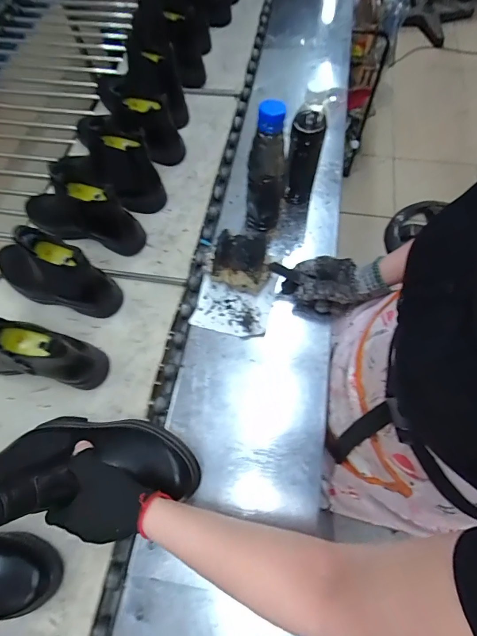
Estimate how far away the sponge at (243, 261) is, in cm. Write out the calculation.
Edge pixels: (245, 233), (246, 292)
Physical span ≈ 9.9 cm
Span in the image = sqrt((246 - 245)^2 + (292 - 233)^2) = 59 px
Focal length ≈ 350 px
Distance = focal length * physical span / span in the image = 350 * 9.9 / 59 = 58.7 cm
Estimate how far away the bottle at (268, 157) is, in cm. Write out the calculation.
Edge pixels: (268, 99), (263, 232)
Physical span ≈ 22.1 cm
Span in the image = sqrt((268 - 263)^2 + (232 - 99)^2) = 133 px
Distance = focal length * physical span / span in the image = 350 * 22.1 / 133 = 58.2 cm
